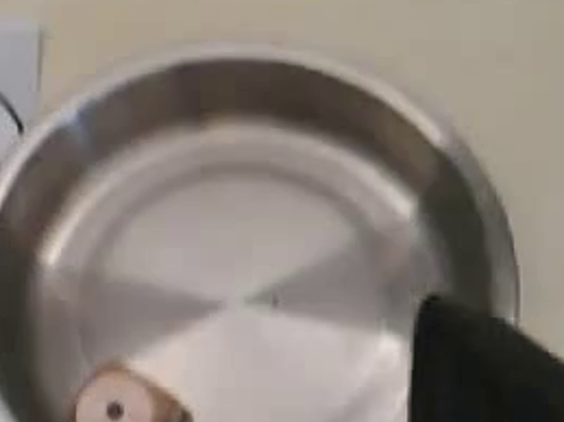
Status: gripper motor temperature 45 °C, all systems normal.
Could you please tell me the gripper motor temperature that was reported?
It was reported as 45 °C.
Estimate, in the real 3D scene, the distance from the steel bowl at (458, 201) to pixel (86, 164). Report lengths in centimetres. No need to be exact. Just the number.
14
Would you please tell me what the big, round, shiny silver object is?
It appears to be a metal pan or bowl.
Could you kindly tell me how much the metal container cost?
Sorry, I can't tell from a photo.
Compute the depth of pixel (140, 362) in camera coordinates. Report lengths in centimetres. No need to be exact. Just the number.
38
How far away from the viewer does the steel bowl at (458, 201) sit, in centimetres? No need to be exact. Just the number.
37
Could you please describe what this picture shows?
A shiny, round metal pan or bowl sits on a pale surface, with a small pinkish-brown object at its lower left and a black shape, likely part of the gripper, at the lower right.
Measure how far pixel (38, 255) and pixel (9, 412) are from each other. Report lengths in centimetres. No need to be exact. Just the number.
7
